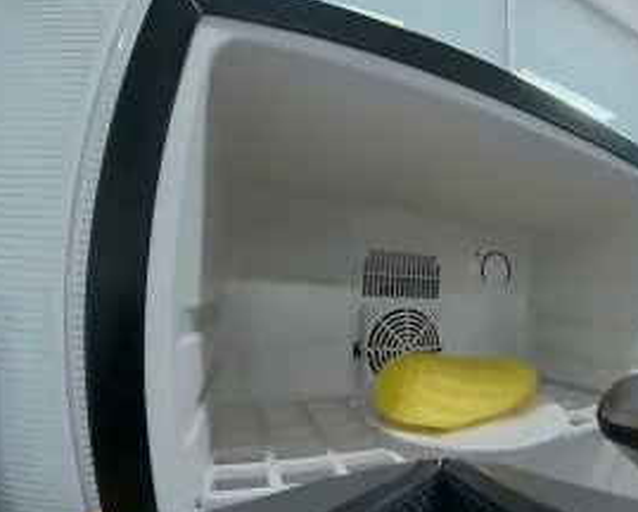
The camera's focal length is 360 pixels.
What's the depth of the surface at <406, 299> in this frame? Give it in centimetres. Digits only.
35
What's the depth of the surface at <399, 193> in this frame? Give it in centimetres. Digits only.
29
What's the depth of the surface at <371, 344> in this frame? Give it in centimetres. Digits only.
33
